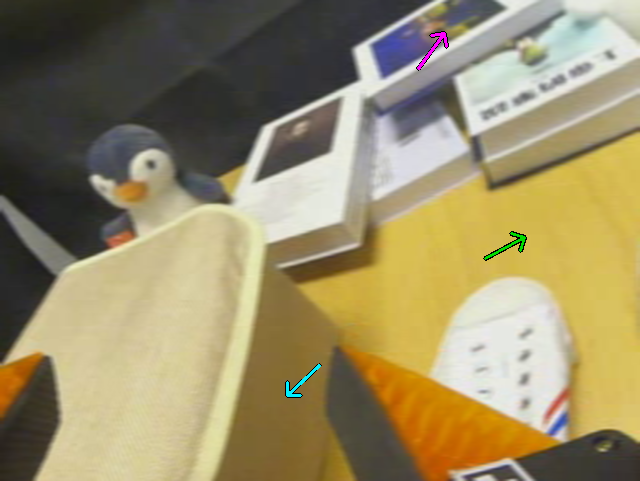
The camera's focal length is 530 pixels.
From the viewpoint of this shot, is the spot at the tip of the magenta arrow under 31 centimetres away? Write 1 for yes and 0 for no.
0
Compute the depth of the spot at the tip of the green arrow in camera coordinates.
40.7 centimetres
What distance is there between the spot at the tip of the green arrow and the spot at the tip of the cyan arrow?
22.5 centimetres
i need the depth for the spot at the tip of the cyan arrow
33.5 centimetres
